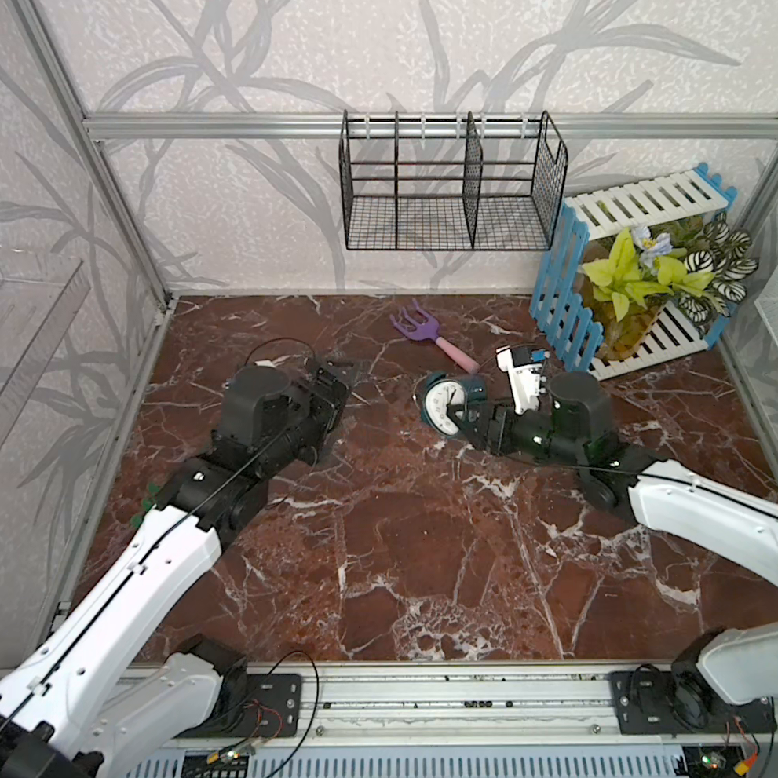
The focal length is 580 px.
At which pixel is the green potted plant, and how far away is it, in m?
(694, 268), 0.899 m
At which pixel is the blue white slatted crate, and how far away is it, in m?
(562, 301), 1.038 m
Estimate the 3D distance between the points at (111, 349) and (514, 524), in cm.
79.8
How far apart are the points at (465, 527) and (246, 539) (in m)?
0.343
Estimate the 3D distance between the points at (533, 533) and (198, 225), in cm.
83.9
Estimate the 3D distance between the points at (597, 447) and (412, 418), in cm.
43.2
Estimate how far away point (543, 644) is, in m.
0.804
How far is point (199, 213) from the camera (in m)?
1.115
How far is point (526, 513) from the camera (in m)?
0.926
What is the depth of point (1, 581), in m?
0.804
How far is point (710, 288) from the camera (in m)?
0.889
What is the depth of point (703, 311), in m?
0.876
